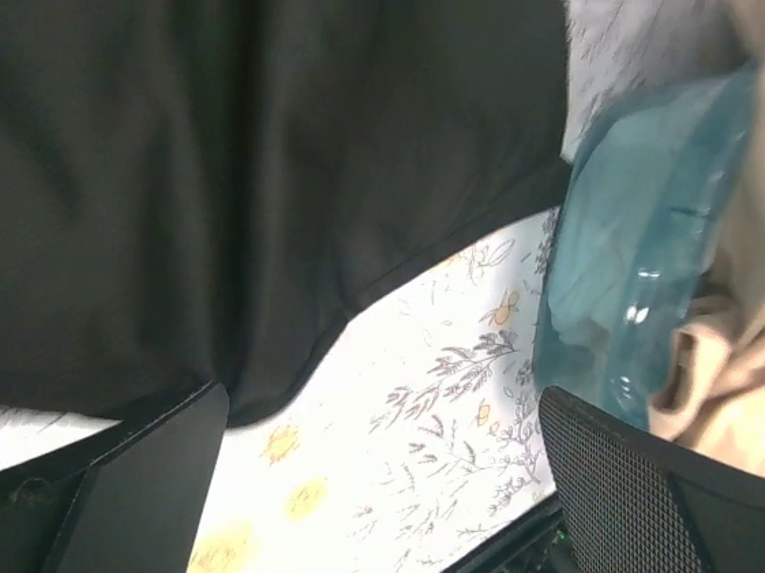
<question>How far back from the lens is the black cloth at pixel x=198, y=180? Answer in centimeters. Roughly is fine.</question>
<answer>16 centimetres</answer>
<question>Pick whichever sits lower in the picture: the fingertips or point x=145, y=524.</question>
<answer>Point x=145, y=524</answer>
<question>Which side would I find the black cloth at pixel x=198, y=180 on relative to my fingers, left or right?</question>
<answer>Left</answer>
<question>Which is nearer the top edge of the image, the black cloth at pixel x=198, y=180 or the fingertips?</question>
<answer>The black cloth at pixel x=198, y=180</answer>
